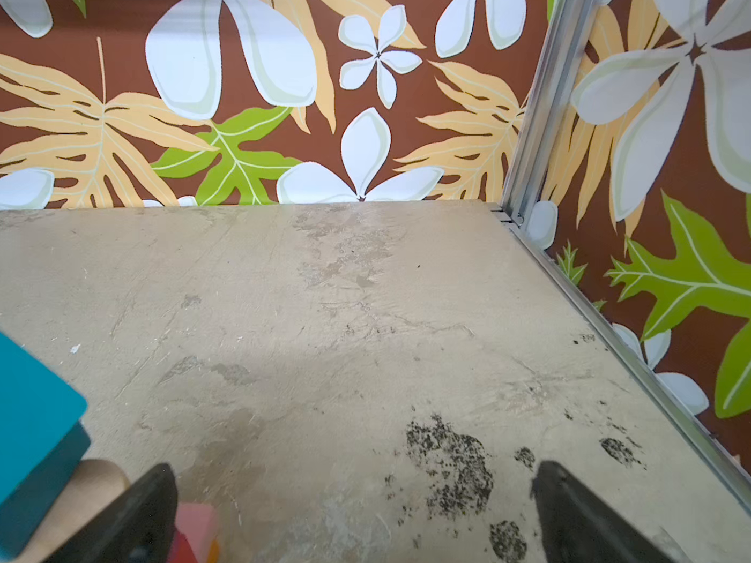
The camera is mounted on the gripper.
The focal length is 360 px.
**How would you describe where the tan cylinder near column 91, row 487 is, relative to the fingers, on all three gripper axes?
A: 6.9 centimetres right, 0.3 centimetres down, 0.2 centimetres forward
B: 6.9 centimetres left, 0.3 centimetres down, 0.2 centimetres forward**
B: 6.9 centimetres left, 0.3 centimetres down, 0.2 centimetres forward

